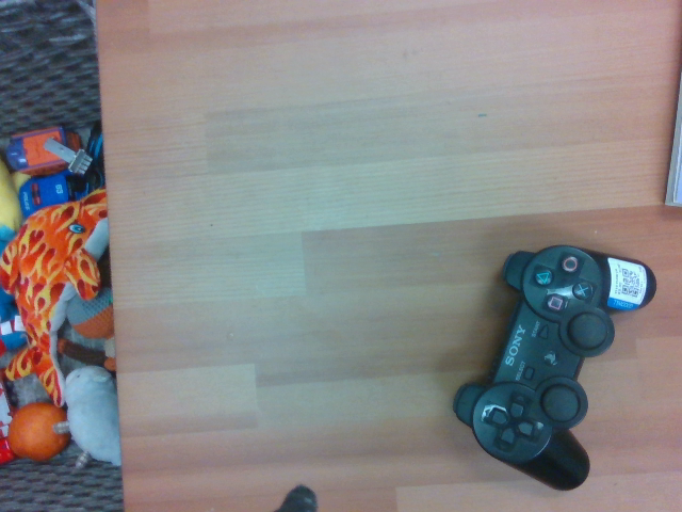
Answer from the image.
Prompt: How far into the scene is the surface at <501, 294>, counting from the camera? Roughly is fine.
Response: ~44 cm

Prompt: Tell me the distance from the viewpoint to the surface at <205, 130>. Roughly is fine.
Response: ~45 cm

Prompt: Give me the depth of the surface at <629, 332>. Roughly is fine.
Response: ~43 cm

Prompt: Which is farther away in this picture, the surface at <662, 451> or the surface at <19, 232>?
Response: The surface at <19, 232>

